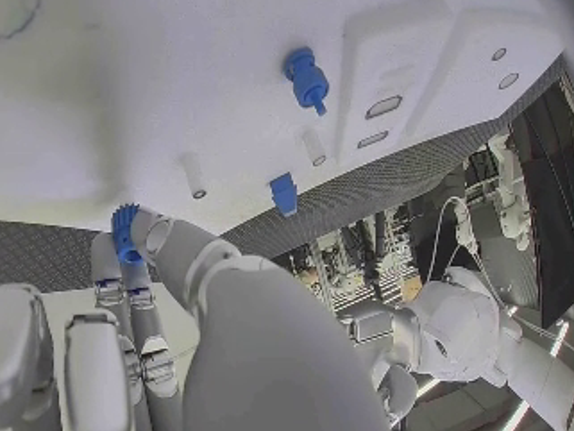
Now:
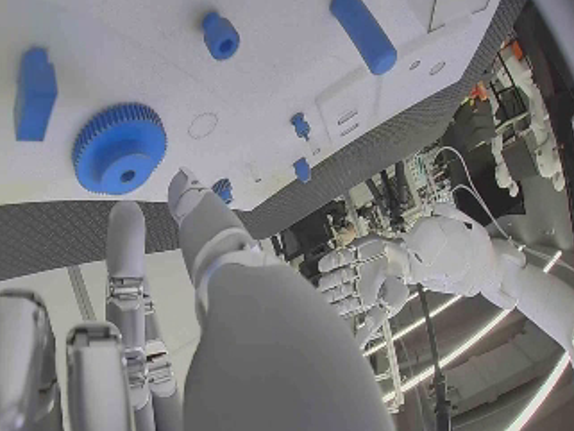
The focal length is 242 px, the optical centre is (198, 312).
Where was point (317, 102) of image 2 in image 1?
[351, 36]
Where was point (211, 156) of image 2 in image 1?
[80, 115]
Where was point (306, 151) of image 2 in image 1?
[295, 161]
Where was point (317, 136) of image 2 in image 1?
[321, 135]
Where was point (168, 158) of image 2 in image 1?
out of view
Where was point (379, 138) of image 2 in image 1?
[387, 173]
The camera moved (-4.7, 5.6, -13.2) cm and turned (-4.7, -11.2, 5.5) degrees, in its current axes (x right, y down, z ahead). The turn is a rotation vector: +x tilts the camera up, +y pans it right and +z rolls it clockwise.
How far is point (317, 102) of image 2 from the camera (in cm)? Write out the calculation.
In image 1: (351, 36)
Lens distortion: too large to triangulate
Depth ≈ 17.2 cm
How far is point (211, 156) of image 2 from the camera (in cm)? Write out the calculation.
In image 1: (80, 115)
Lens distortion: too large to triangulate
Depth ≈ 20.7 cm
